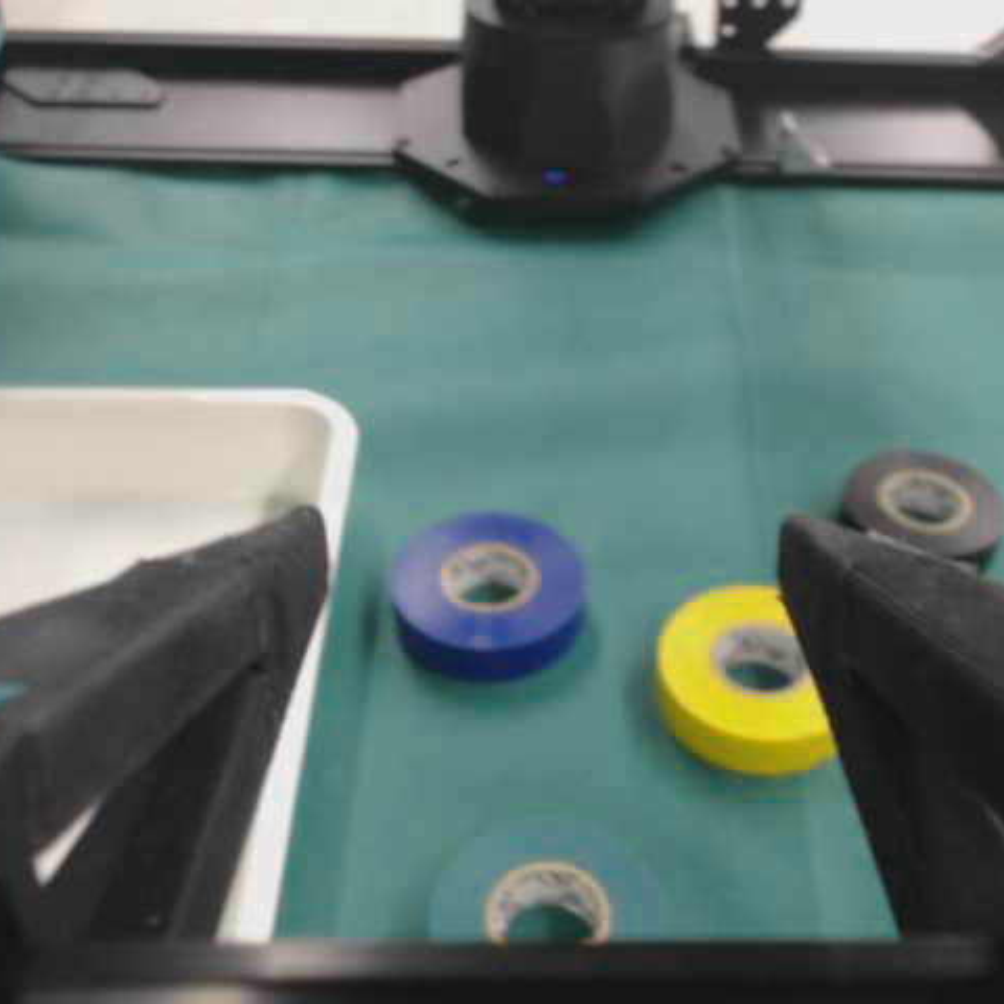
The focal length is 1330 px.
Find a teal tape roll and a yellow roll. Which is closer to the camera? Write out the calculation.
Teal tape roll: pixel (563, 866), depth ≈ 41.4 cm
Yellow roll: pixel (745, 731), depth ≈ 45.6 cm
Depths: 41.4 < 45.6
Closer to the camera: teal tape roll
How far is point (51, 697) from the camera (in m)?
0.097
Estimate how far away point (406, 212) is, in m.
0.764
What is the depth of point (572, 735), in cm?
47.6
